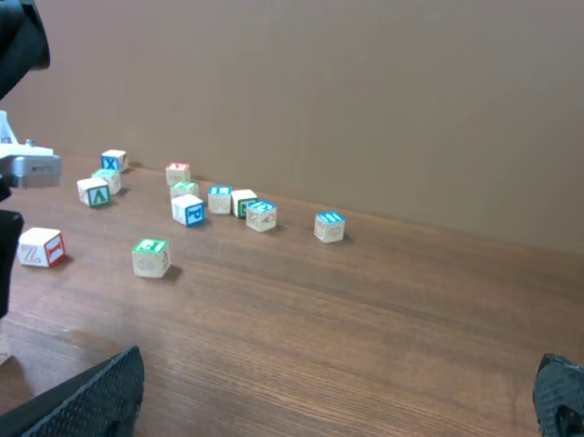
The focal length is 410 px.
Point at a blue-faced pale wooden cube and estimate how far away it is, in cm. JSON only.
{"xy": [186, 204], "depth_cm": 54.2}
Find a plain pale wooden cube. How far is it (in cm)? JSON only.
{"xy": [40, 243], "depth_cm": 41.7}
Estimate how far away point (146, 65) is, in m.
0.647
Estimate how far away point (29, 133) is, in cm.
76.7
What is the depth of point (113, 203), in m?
0.585
